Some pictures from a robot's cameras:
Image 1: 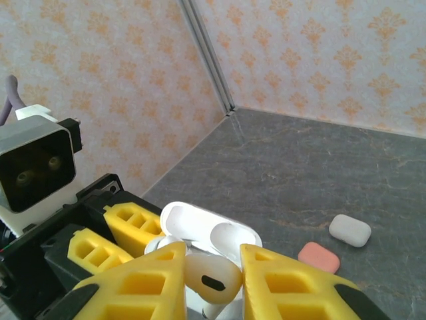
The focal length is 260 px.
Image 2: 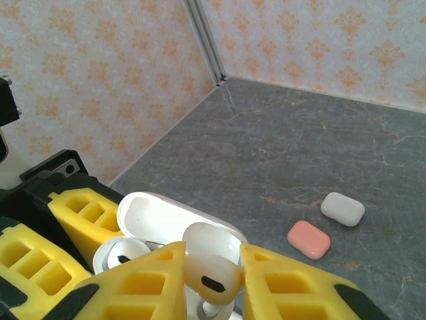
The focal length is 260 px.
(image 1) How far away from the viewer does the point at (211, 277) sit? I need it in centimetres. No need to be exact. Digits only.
9
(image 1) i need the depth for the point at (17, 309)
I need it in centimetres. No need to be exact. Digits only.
15
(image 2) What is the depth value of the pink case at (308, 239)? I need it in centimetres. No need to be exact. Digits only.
39
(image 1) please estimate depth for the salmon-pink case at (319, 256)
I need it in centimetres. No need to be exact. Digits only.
41
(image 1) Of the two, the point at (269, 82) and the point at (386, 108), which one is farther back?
point at (269, 82)
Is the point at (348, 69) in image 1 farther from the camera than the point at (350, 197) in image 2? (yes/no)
yes
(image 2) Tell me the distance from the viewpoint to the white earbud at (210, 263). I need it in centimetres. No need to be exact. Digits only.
9
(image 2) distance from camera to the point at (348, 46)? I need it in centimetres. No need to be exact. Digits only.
54
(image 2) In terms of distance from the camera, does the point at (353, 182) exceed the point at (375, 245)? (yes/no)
yes
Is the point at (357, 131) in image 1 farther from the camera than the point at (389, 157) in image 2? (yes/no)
yes
